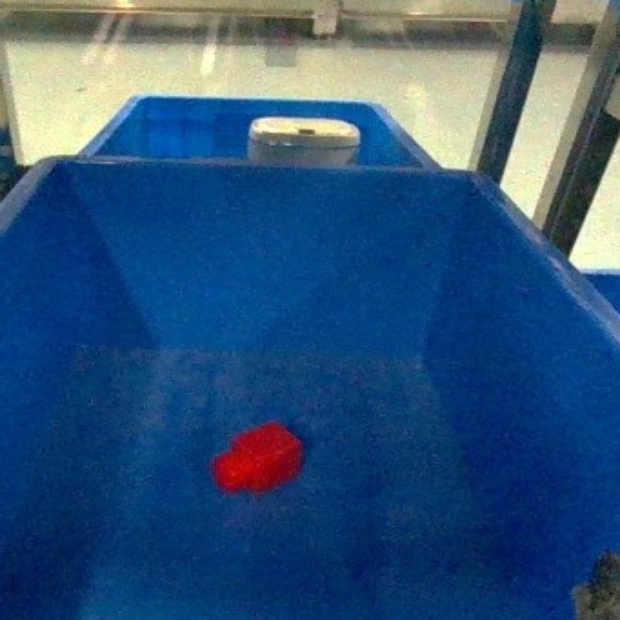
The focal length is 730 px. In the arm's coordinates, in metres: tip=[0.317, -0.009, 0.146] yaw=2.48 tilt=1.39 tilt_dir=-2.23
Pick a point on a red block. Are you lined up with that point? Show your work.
Red block: at (259, 457)
Where the gripper would land if lowered vertically: below the picture
Error right in the picture ≈ 0.017 m
Error up in the picture ≈ 0.288 m
Picture right, in the arm's axes = (cos(yaw), sin(yaw)) = (cos(2.48), sin(2.48)) = (-0.789, 0.614)
Picture up, in the arm's axes = (-sin(yaw), cos(yaw)) = (-0.614, -0.789)
Move = error right × picture right + error up × picture up = 0.017 × (-0.789, 0.614) + 0.288 × (-0.614, -0.789) = (-0.190, -0.217) m
Goal = tip + move = (0.317, -0.009) + (-0.190, -0.217) = (0.127, -0.226) m
Length of the move = √((-0.190)² + (-0.217)²) = 0.288 m
Lined up (within 0.02 m)? 0.288 ≥ 0.02, so no
